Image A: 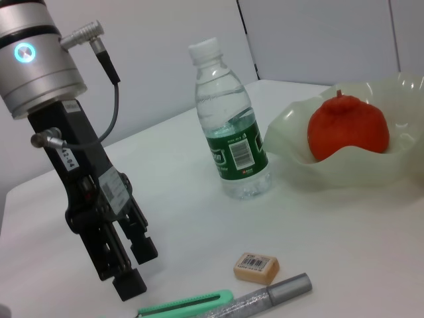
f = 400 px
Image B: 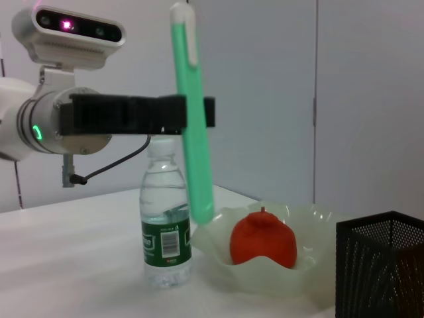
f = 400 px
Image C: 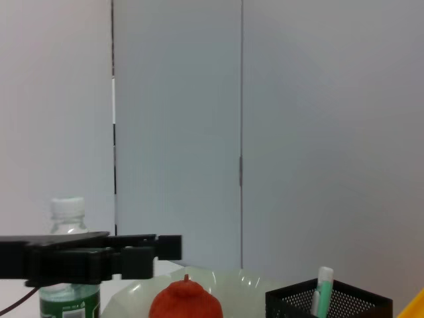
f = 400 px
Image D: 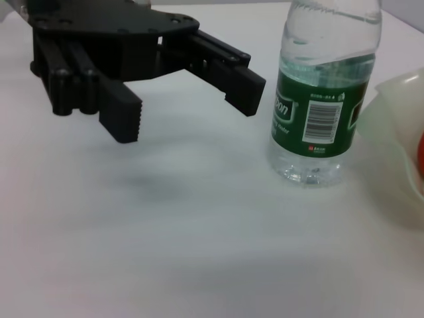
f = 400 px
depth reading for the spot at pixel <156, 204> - 28 cm
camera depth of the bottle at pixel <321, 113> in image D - 26 cm
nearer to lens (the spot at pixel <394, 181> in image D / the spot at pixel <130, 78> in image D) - The spot at pixel <130, 78> in image D
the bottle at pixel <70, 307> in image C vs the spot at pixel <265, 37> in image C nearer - The bottle at pixel <70, 307> in image C
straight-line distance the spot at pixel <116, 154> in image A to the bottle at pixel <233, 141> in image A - 40 cm
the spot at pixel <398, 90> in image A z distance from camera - 49 cm
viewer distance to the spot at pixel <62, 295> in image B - 48 cm
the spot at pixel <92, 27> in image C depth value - 89 cm
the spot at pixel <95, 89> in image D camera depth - 16 cm
